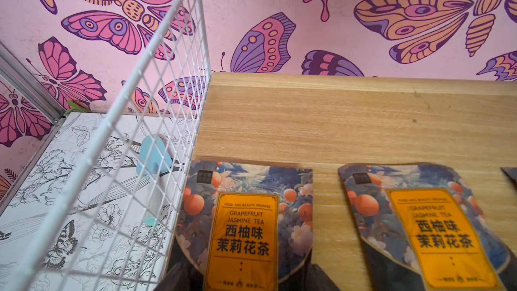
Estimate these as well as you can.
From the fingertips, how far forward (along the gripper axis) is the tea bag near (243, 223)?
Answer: 0.015 m
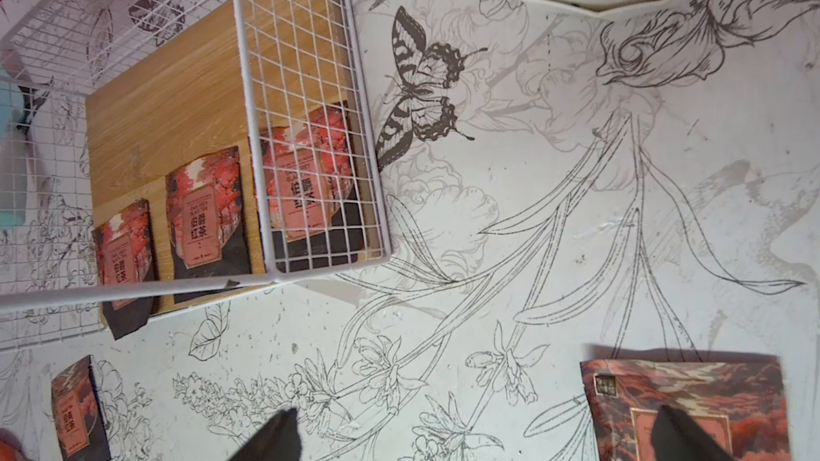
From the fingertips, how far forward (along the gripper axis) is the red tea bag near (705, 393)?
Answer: 0.062 m
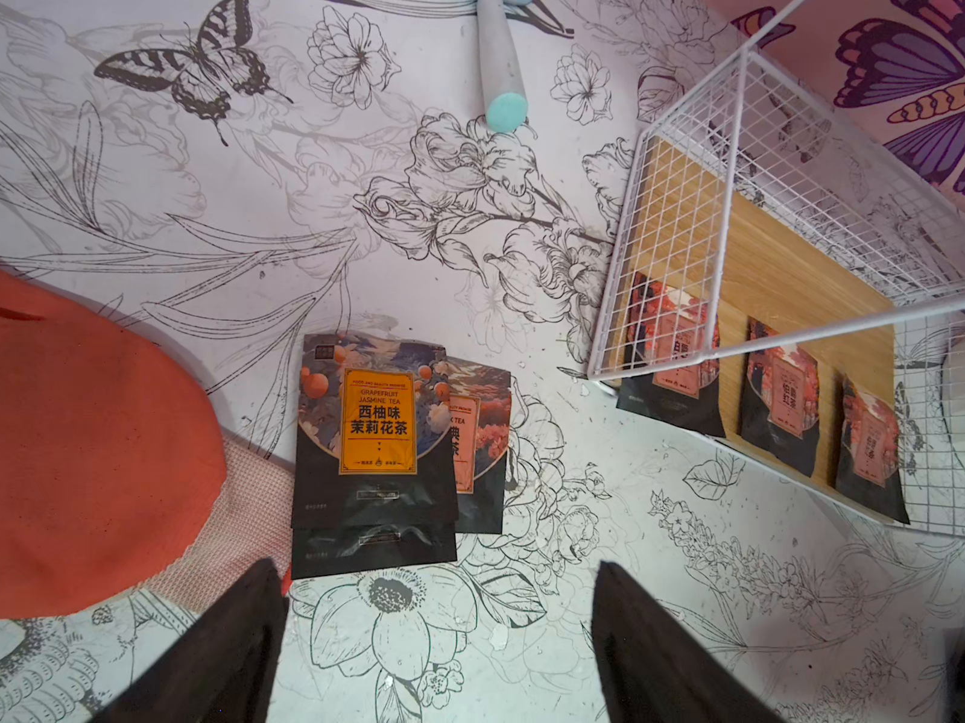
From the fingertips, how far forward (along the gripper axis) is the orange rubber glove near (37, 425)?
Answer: 0.070 m
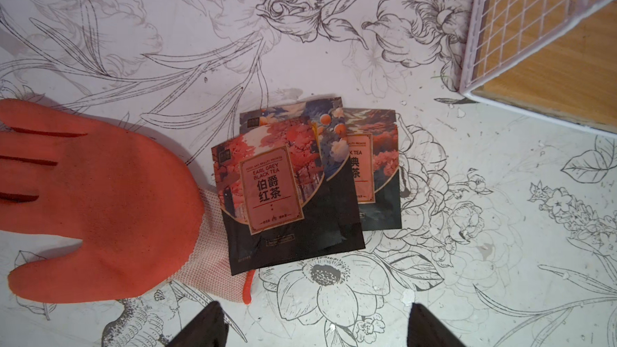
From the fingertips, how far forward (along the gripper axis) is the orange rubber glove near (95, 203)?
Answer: 0.074 m
